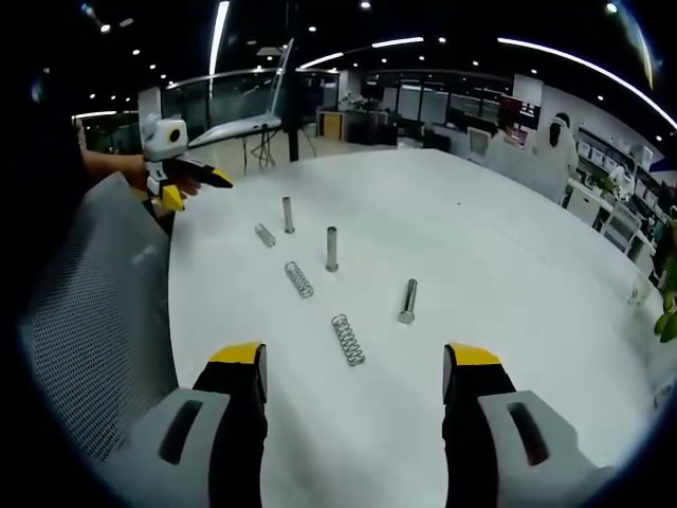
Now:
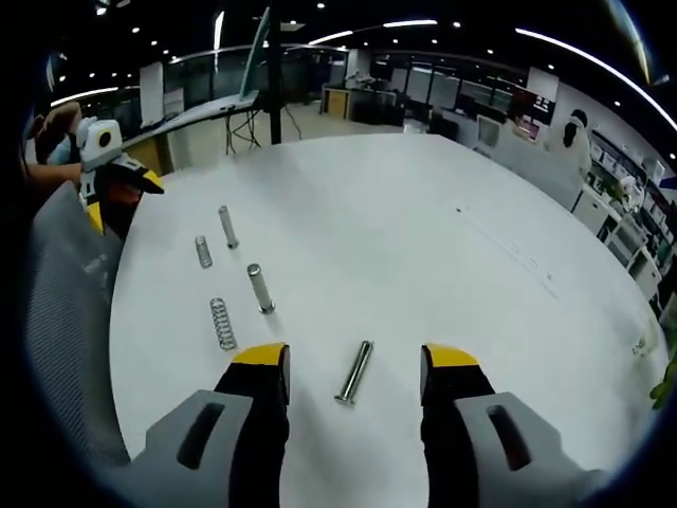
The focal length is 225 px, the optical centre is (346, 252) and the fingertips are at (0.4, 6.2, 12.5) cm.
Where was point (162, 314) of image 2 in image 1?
[234, 281]
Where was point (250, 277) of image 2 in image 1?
[327, 236]
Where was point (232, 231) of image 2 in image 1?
[290, 219]
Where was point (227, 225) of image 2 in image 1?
[288, 213]
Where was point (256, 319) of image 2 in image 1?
[324, 275]
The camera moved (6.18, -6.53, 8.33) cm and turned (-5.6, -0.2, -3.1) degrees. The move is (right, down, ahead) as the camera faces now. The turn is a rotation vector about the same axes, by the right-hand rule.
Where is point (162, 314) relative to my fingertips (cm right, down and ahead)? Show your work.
Match in image 1: (234, 281)
Lens distortion: too large to triangulate
Estimated depth ≈ 18.2 cm
Right of the camera ≈ -20.7 cm
Down from the camera ≈ 7.1 cm
From the fingertips = (right, down, depth) − fingertips = (-20.7, 7.1, 18.2) − (0.4, 6.2, 12.5) = (-21.1, 0.9, 5.7) cm
Between the fingers? no
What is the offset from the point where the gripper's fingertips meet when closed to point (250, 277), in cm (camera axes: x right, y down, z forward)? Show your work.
Match in image 1: (327, 236)
Lens distortion: too large to triangulate
Estimated depth ≈ 17.0 cm
Right of the camera ≈ -7.8 cm
Down from the camera ≈ 2.1 cm
From the fingertips = (right, down, depth) − fingertips = (-7.8, 2.1, 17.0) − (0.4, 6.2, 12.5) = (-8.2, -4.1, 4.5) cm
Between the fingers? no
